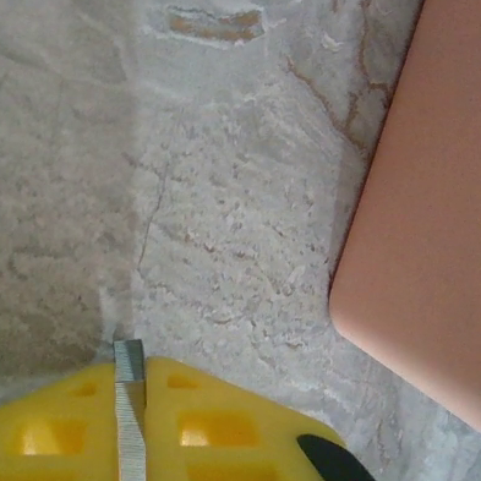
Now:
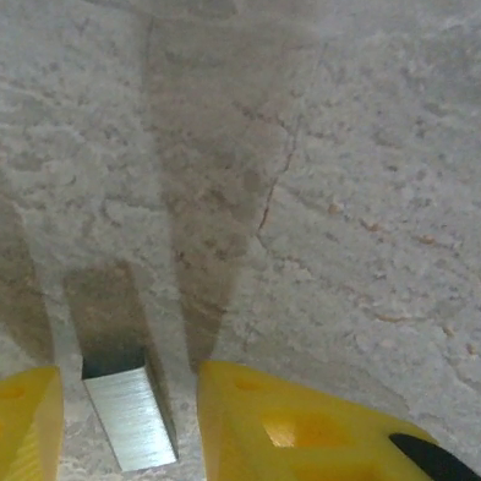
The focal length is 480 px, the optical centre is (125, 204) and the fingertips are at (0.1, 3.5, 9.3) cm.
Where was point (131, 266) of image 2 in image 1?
[34, 318]
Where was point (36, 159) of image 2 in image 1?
out of view
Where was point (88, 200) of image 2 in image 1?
out of view
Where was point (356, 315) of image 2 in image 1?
[203, 324]
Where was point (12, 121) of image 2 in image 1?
out of view
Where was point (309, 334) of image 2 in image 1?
[173, 350]
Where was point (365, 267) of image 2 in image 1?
[207, 282]
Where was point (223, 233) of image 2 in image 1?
[112, 271]
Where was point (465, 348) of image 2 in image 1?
[262, 333]
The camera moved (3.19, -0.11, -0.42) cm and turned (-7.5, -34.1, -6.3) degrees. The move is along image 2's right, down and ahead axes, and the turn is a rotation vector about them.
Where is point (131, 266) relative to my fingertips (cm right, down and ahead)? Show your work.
In image 1: (34, 318)
Lens distortion: small
Corrected for the turn = (34, 318) rotated by (7.5, 34.1, 6.3) degrees = (321, 262)
Parallax in x = 321 - 131 = 190 px
Pixels from centre = 321 - 125 = 196 px
Depth = (focal length * move right - pixels from centre * move ahead) / parallax = (480 * 3.19 - 196 * (-0.42)) / 190 = (1531.2 - (-82.32)) / 190 = 1613.52 / 190 = 8.5 cm
Right of the camera = (x - centre x) * depth / focal length = (131 - 125) * 8.5 / 480 = 0.1 cm
Down from the camera = (y - centre y) * depth / focal length = (266 - 204) * 8.5 / 480 = 1.1 cm
From the fingertips = (right, down, depth) - fingertips = (0.1, 1.1, 8.5) - (0.1, 3.5, 9.3) = (0.0, -2.4, -0.8) cm
Is that point where the fingertips would close? no
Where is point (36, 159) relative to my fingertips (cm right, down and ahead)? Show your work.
In image 1: out of view, so can't triangulate
Depth by eye ≈ 7.7 cm
Right of the camera = (x - centre x) * depth / focal length = (36 - 125) * 7.7 / 480 = -1.4 cm
Down from the camera = (y - centre y) * depth / focal length = (159 - 204) * 7.7 / 480 = -0.7 cm
From the fingertips = (right, down, depth) - fingertips = (-1.4, -0.7, 7.7) - (0.1, 3.5, 9.3) = (-1.5, -4.2, -1.6) cm
Is that point where the fingertips would close? no
